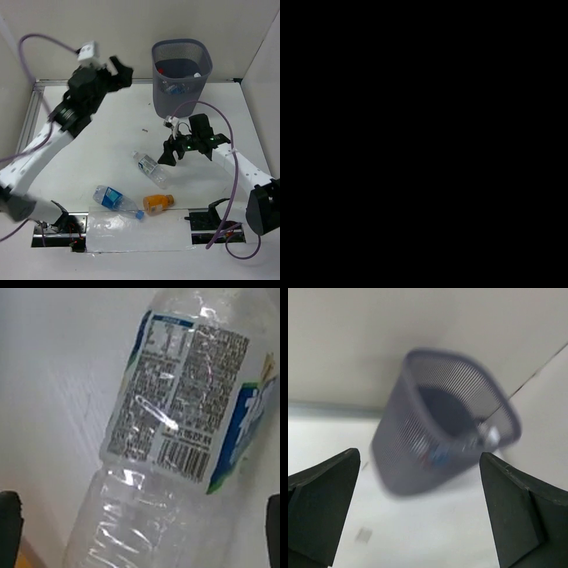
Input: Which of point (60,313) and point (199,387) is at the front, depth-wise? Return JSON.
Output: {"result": "point (199,387)"}
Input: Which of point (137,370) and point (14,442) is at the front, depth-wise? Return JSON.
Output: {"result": "point (137,370)"}
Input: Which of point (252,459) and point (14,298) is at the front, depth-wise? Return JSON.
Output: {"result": "point (252,459)"}
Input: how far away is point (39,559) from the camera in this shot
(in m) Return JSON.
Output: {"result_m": 0.311}
